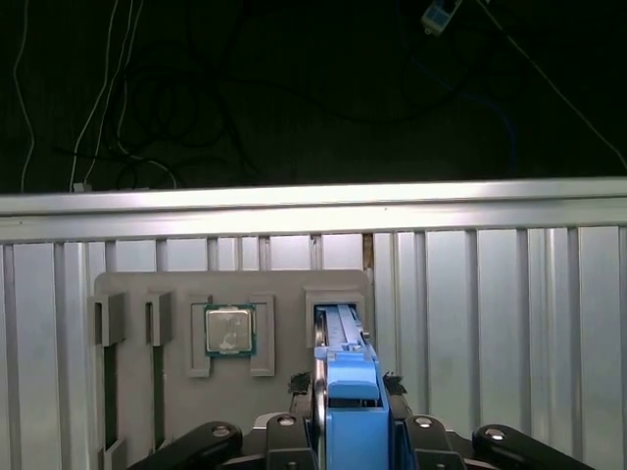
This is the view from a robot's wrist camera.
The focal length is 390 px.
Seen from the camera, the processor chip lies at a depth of 27.6 cm.
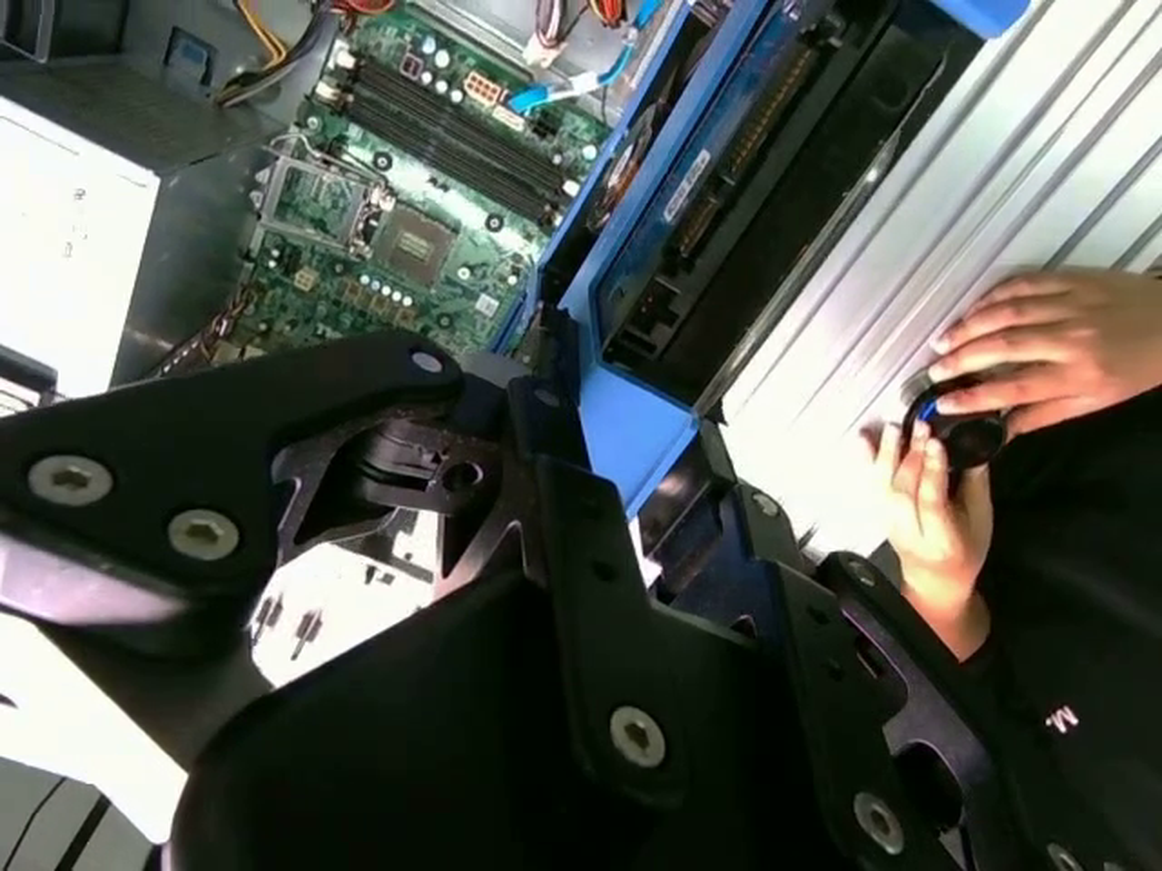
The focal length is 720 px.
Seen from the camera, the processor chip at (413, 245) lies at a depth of 45.0 cm.
